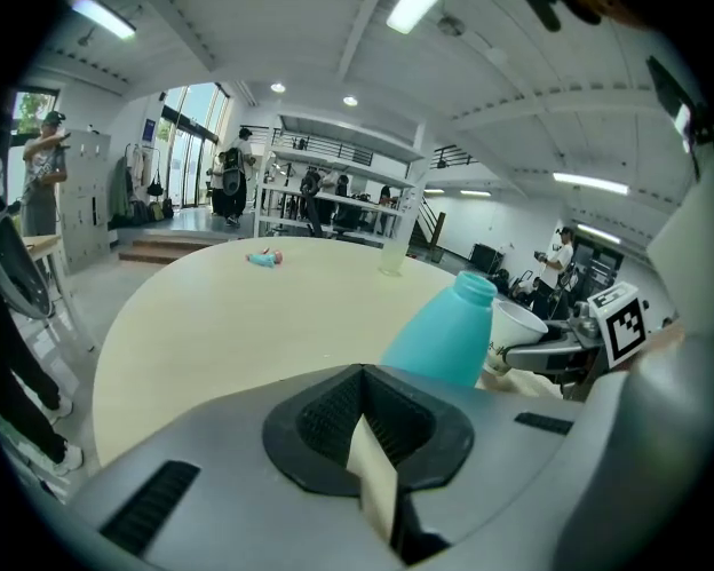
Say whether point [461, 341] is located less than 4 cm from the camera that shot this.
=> no
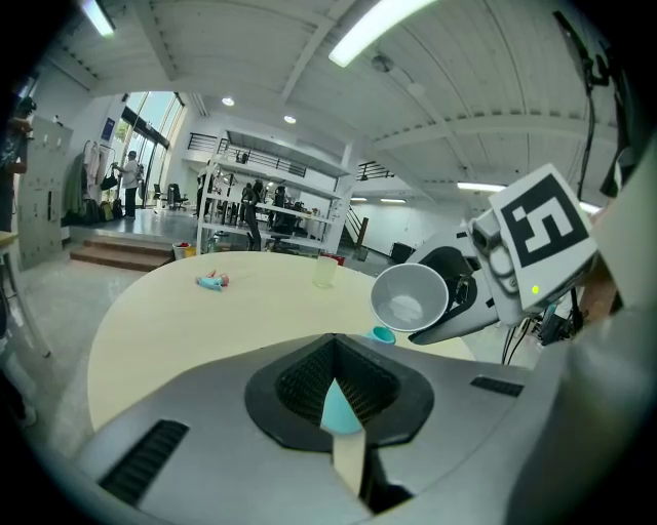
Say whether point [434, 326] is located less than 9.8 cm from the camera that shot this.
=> no
